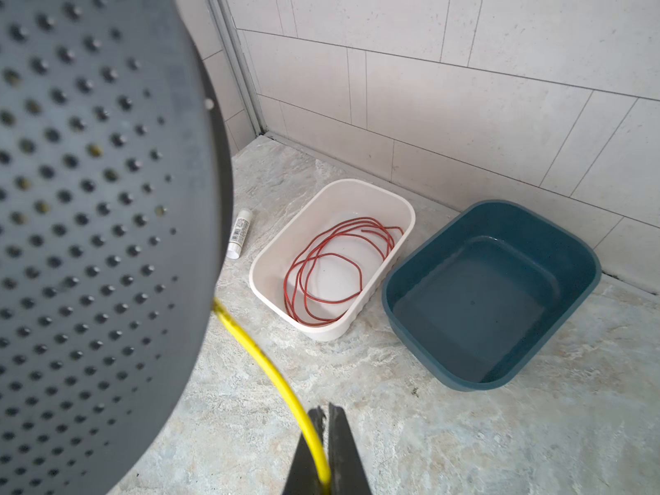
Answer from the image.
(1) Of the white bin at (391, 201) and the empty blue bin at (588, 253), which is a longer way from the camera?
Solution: It's the white bin.
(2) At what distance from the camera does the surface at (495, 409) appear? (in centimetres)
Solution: Around 30.9 cm.
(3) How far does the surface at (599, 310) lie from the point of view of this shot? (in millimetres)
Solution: The depth is 359 mm.
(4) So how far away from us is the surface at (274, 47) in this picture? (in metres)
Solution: 0.576 m, roughly.
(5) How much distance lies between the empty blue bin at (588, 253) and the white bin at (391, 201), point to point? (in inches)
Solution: The distance is about 9.8 in.
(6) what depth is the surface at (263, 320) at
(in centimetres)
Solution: About 41.5 cm.
